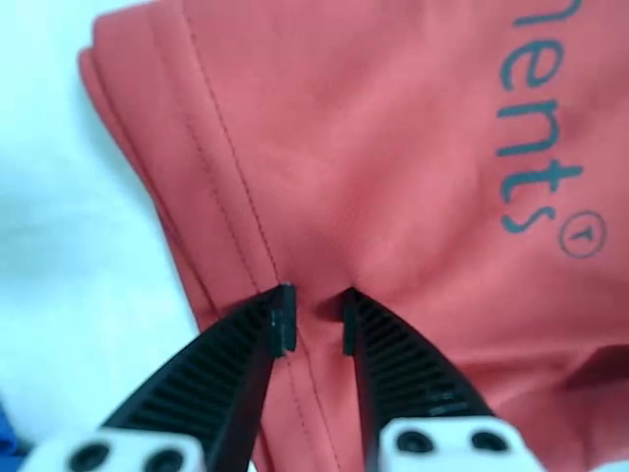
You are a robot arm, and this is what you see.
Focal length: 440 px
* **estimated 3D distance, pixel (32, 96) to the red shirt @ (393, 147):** 88 millimetres
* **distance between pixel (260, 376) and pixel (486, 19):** 105 millimetres
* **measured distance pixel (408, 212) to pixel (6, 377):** 126 millimetres
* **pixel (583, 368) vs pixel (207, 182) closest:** pixel (207, 182)
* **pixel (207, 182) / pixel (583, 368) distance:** 144 millimetres
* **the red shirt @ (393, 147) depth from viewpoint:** 120 millimetres
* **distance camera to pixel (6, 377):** 130 millimetres
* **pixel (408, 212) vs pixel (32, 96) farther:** pixel (408, 212)
